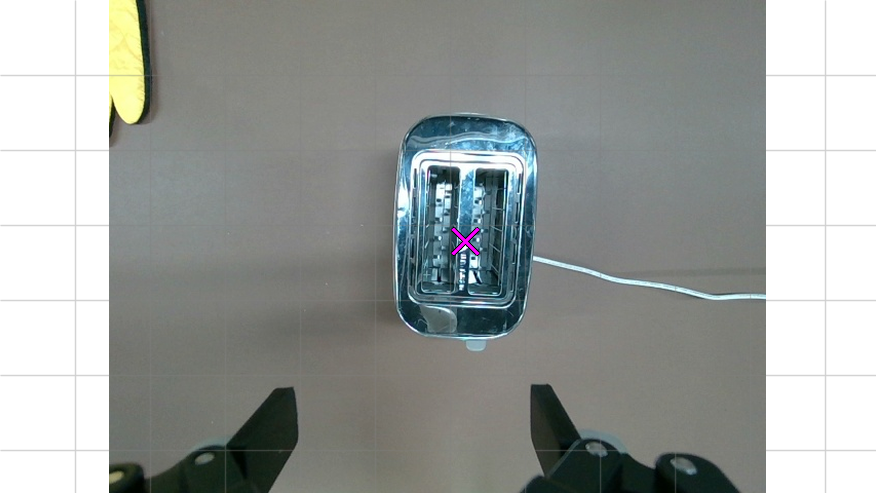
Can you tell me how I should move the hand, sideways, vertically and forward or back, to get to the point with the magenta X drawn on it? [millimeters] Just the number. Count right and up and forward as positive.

[42, 34, 287]

